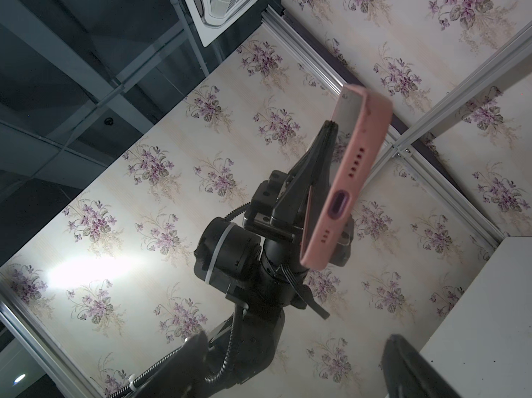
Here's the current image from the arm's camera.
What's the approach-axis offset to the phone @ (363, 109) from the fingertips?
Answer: 2.7 centimeters forward.
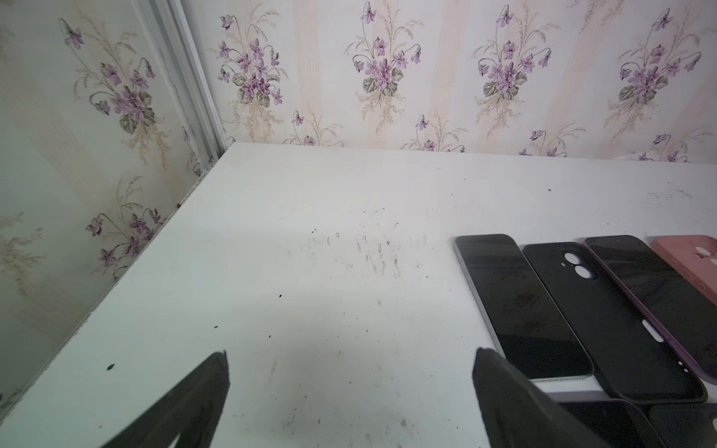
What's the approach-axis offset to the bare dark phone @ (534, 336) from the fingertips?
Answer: 9.4 centimeters forward.
